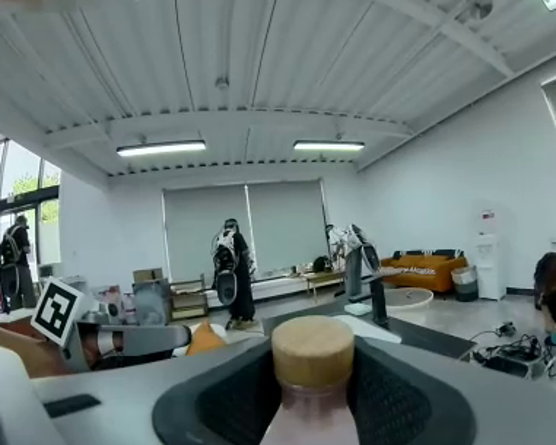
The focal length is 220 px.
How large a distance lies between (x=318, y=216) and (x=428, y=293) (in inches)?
139.32

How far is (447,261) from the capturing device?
104.55 inches

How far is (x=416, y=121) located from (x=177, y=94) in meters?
3.641

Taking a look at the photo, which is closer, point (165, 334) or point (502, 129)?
point (165, 334)

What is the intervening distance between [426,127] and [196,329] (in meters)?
4.320

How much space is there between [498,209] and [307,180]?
3.867m

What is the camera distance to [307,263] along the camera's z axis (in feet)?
16.512

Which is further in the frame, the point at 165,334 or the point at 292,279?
the point at 292,279

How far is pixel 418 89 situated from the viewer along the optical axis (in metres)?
2.348

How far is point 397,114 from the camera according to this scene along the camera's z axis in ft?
9.897

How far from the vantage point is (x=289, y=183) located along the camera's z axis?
5.128 meters

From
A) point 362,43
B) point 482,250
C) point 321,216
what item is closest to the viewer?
point 362,43

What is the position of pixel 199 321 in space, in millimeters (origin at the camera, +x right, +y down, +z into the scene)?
(-1422, 1722, 3664)

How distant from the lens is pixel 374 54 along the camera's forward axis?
6.012 ft

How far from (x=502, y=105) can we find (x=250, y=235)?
4993mm

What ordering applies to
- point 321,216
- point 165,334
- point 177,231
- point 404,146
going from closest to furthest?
1. point 165,334
2. point 404,146
3. point 177,231
4. point 321,216

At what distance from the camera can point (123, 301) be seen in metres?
3.765

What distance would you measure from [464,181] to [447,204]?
1.670ft

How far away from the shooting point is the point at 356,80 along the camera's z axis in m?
2.279

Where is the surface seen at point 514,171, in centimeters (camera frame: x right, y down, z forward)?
(298.0, -69.6, 182.5)

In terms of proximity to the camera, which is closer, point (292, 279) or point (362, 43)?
point (362, 43)

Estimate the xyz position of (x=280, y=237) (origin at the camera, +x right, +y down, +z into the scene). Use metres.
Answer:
(0.061, 0.329, 4.969)

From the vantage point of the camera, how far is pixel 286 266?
4928 millimetres
